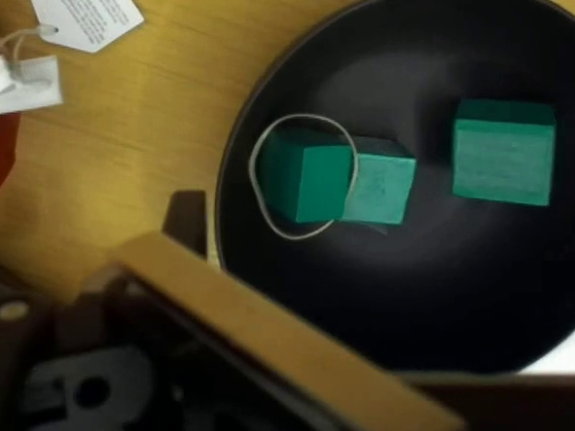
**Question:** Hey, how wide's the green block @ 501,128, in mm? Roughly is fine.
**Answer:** 40 millimetres.

